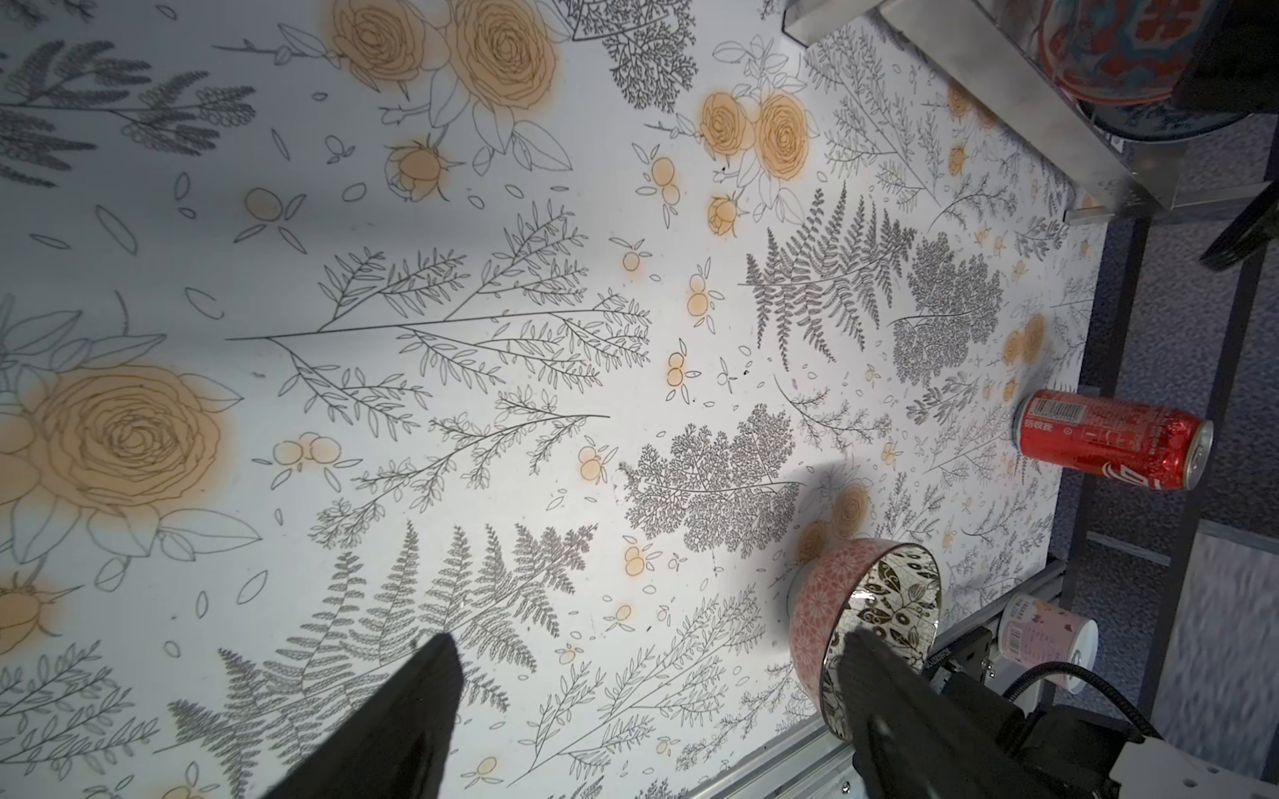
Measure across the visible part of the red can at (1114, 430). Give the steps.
Real size ≈ 6.2 cm
Edges: (1108, 477), (1119, 401)
Size in pixels = √((1119 − 1108)² + (477 − 401)²) = 77 px
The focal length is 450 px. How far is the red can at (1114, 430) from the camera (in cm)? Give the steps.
Distance from the camera = focal length × real size / size in pixels = 450 × 6.2 / 77 = 36.2 cm
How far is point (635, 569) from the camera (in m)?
0.240
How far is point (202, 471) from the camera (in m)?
0.145
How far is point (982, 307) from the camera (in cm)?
37.8
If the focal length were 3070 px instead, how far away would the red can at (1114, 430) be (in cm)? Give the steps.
Distance from the camera = focal length × real size / size in pixels = 3070 × 6.2 / 77 = 247.2 cm
